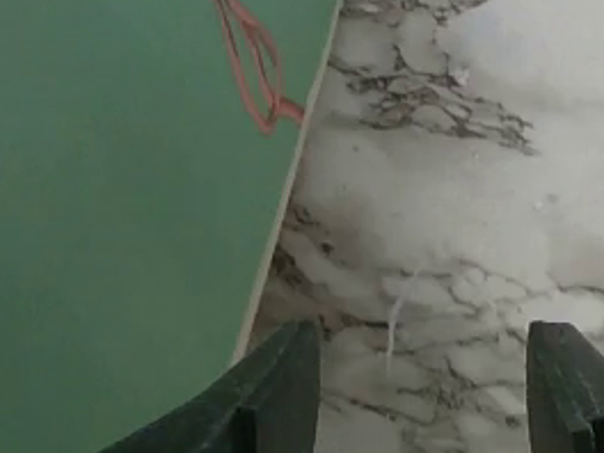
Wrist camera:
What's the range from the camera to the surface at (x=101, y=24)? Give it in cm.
17.4
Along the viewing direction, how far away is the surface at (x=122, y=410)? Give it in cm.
17.2
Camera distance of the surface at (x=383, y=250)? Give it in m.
0.307
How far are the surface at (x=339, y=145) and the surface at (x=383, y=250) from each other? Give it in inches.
1.6
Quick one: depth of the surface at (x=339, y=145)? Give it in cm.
31.7
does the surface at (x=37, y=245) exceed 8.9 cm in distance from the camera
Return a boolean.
true
